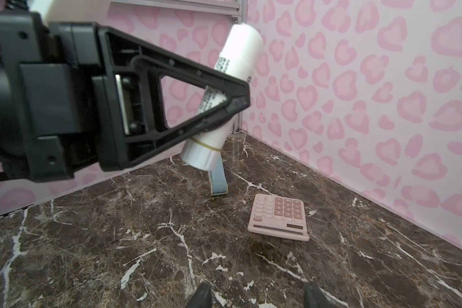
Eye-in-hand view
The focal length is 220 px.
### Test item: indicate whether the pink calculator @ 279,217 is located left or right of the gripper. Tell me briefly.
The pink calculator @ 279,217 lies to the gripper's right.

### Along the approach vector, what's the offset from the TCP to the pink calculator @ 279,217? Round it. Tell me briefly.
The approach-axis offset between the TCP and the pink calculator @ 279,217 is 29 cm.

